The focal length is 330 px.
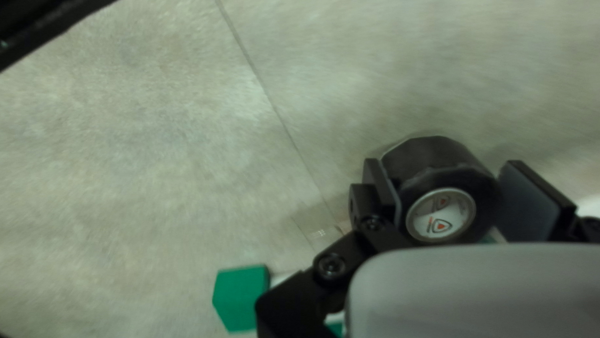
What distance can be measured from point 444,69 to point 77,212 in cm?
23.2

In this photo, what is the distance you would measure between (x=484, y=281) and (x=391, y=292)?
2.1 cm

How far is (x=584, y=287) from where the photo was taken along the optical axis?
0.070m

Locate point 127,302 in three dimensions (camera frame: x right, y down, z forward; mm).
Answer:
(-138, 106, 267)

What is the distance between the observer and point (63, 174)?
0.196 m

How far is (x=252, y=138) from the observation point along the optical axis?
18.6cm

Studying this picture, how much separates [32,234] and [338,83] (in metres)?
0.221

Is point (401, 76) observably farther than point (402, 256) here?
Yes

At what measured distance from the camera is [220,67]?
0.534 ft

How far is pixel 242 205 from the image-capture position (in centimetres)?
21.3

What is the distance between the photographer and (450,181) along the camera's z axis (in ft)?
0.474

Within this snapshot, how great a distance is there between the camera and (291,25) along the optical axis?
15.3 centimetres

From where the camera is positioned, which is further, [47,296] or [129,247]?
[47,296]

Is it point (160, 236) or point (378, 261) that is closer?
point (378, 261)

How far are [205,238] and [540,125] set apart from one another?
217 mm

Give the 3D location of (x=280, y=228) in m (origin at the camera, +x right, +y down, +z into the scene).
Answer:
(-0.013, 0.039, 0.226)

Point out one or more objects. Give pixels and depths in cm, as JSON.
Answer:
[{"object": "green block", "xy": [241, 297], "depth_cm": 22.7}]

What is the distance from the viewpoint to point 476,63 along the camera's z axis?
0.166 metres
